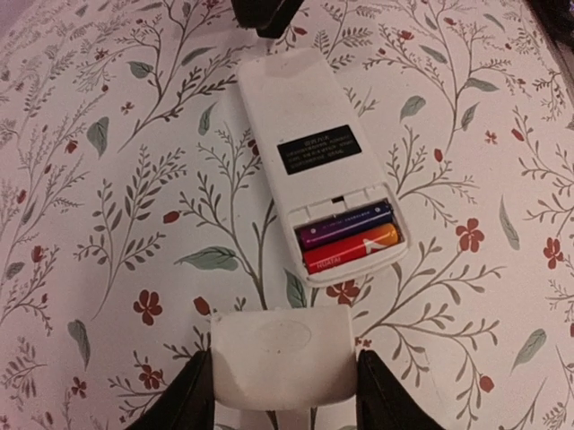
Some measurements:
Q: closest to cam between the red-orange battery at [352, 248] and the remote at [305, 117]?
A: red-orange battery
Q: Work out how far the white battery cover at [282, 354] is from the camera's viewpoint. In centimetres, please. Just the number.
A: 9.2
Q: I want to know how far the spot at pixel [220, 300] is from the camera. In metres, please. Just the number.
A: 0.137
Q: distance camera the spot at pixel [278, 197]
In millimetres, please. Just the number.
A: 135
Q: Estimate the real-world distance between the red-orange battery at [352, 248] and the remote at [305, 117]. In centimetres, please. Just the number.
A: 6.8
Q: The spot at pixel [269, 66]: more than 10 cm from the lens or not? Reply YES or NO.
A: YES
